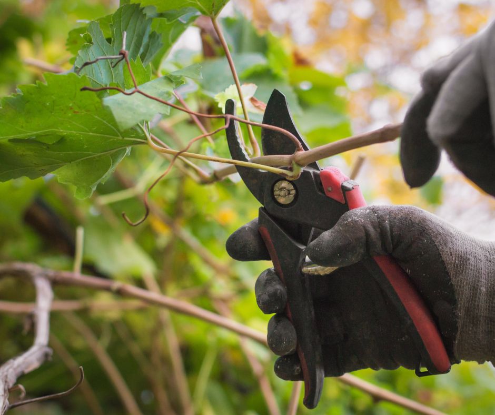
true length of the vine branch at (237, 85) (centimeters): 9.6
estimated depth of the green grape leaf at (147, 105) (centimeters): 40.1
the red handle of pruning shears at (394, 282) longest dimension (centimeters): 14.4
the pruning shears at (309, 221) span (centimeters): 21.3
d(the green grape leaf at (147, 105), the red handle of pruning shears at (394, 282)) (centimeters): 18.4
